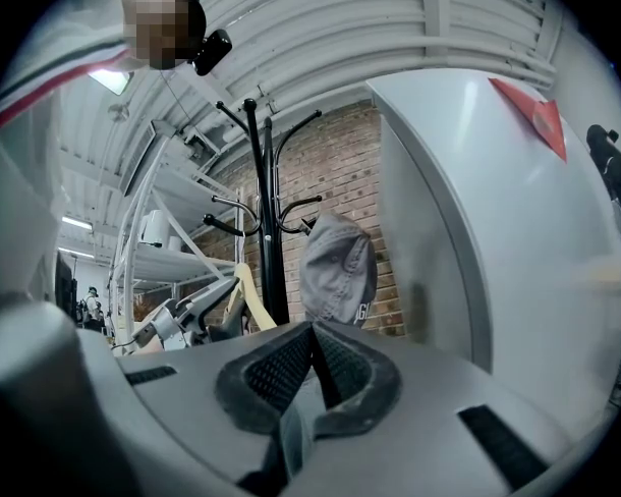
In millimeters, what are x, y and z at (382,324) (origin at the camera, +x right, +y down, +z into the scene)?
(318, 337, 606)

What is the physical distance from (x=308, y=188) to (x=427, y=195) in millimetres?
817

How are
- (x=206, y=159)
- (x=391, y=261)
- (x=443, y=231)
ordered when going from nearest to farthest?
(x=443, y=231), (x=391, y=261), (x=206, y=159)

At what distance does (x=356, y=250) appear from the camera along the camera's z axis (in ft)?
0.700

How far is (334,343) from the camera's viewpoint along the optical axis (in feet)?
0.265

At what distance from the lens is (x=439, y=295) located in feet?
0.623

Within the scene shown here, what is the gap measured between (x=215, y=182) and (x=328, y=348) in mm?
1067

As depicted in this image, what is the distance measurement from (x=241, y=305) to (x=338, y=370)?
18.0 centimetres

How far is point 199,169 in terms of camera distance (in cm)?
124.1

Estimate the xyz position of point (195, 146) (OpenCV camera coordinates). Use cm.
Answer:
(-109.9, -98.2, 111.0)

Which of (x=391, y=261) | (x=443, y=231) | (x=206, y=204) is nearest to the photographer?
(x=443, y=231)

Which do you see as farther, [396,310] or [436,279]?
[396,310]

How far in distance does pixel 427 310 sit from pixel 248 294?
0.332 m

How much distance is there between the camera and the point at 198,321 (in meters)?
0.189

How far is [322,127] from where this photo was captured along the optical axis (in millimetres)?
980

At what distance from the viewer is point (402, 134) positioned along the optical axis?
15.7 centimetres

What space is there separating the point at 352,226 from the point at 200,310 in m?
0.261

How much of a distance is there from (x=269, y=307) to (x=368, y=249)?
224mm

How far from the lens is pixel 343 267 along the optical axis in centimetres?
21.8

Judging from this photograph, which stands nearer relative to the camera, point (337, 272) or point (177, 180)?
point (337, 272)

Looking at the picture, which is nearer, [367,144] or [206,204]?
[367,144]

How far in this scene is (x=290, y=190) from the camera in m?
0.962

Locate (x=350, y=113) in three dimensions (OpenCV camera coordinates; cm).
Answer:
(30.1, -101.3, 91.5)
